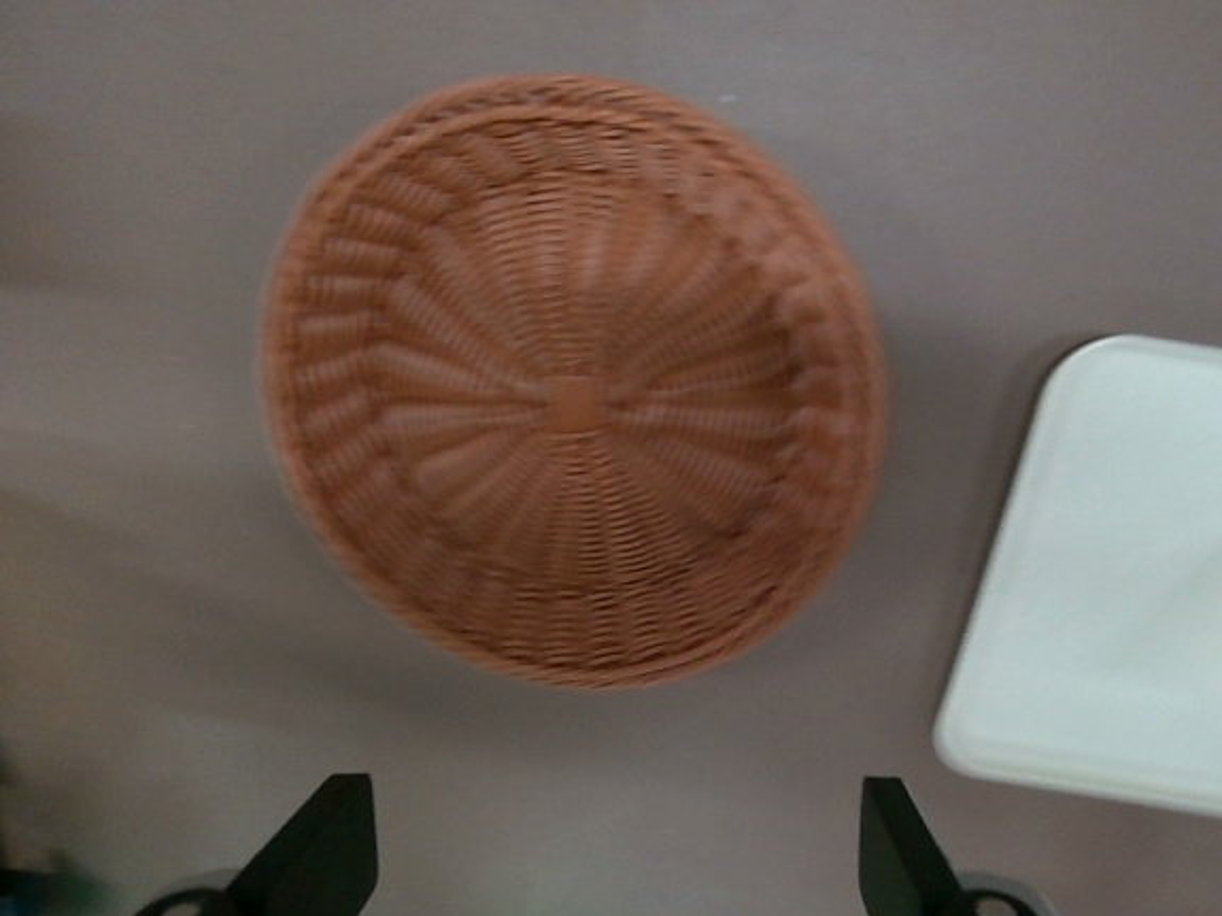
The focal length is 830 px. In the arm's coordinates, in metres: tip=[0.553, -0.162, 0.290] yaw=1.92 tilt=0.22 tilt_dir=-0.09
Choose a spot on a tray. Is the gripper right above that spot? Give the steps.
Tray: at (1125, 617)
Spot straight below the gripper: (710, 428)
Offset right in the picture ≈ 0.231 m
Offset up in the picture ≈ -0.109 m
Picture right, in the arm's axes = (cos(yaw), sin(yaw)) = (cos(1.92), sin(1.92)) = (-0.342, 0.940)
Picture up, in the arm's axes = (-sin(yaw), cos(yaw)) = (-0.940, -0.342)
Move = offset right × picture right + offset up × picture up = 0.231 × (-0.342, 0.940) + (-0.109) × (-0.940, -0.342) = (0.023, 0.254) m
Goal = tip + move = (0.553, -0.162) + (0.023, 0.254) = (0.576, 0.092) m
Distance to move = √(0.023² + 0.254²) = 0.255 m
Lined up (within 0.02 m)? 0.255 ≥ 0.02, so no
